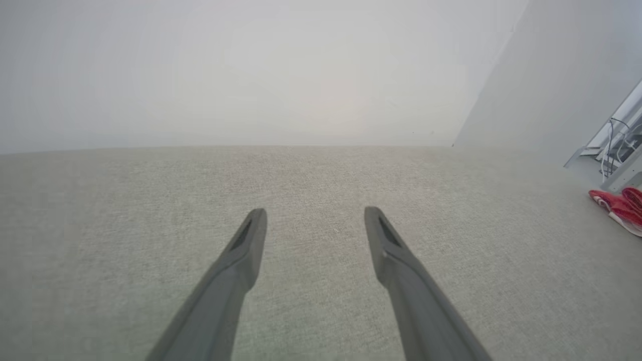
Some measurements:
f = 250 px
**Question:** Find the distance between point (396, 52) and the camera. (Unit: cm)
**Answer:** 49.1 cm

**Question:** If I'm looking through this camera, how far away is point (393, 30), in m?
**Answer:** 0.461 m

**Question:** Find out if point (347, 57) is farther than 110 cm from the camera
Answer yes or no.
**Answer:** No

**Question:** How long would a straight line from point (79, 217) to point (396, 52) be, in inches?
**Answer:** 21.4 in

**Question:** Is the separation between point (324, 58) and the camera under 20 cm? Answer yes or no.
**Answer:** No

